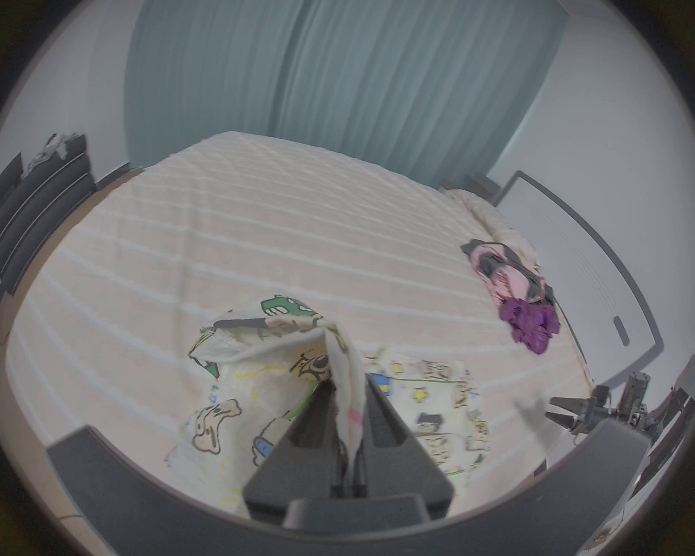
- point <464, 391> further from lens than point <496, 199>
(yes/no)
- No
- Order point <403, 256> and point <329, 136> by distance to the camera: which is closest? Tell me briefly.
- Point <403, 256> is closer.
- Point <464, 391> and point <454, 401>: distance? Tell me briefly.
- approx 1.1 inches
- When you look at this photo, can you tell me which of the two, point <491, 371> or point <181, 369>, is positioned farther away from the camera that took it? Tell me briefly.
- Farther: point <491, 371>
- In this image, is point <454, 401> over 20 inches away from the camera? (yes/no)
- No
- How far would I have to move to get from point <491, 371> to point <403, 256> in a straight line? Tell me briefly.
- Roughly 13.5 inches in a straight line.
